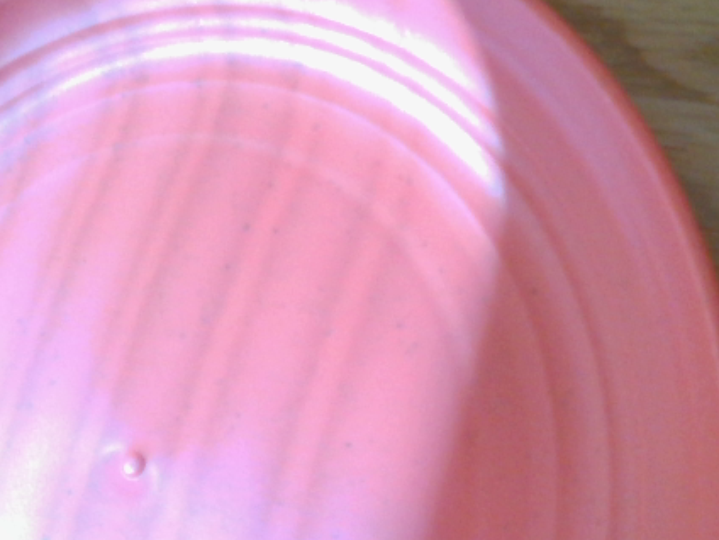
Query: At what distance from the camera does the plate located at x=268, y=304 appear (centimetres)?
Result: 18.0 centimetres.
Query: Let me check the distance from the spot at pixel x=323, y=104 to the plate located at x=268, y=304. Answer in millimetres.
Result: 37 millimetres.
